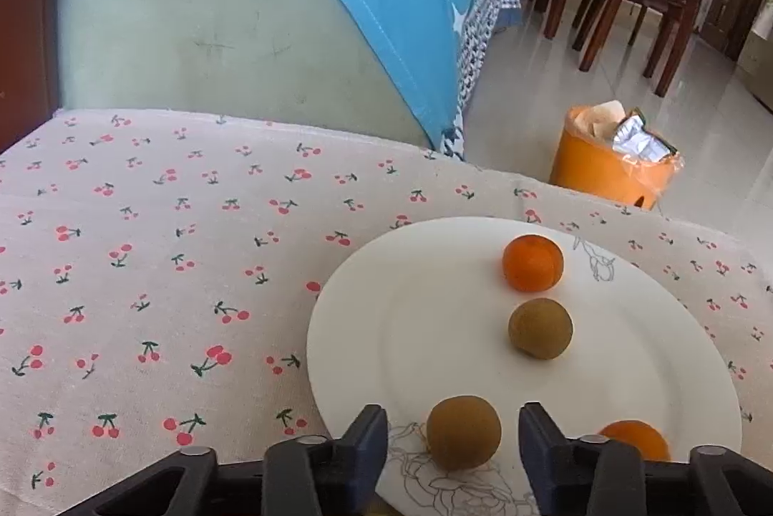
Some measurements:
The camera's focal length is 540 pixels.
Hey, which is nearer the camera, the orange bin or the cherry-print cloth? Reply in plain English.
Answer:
From the camera's viewpoint, the closer of the orange bin and the cherry-print cloth is the cherry-print cloth.
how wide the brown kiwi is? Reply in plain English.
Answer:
To grasp the brown kiwi, the gripper must open about 1.0 inches.
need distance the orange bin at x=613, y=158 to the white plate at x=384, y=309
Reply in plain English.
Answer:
The straight-line distance between the orange bin and the white plate is 22.4 inches.
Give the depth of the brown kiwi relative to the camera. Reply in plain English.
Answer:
From the viewpoint of this photo, the brown kiwi is 7.1 inches away.
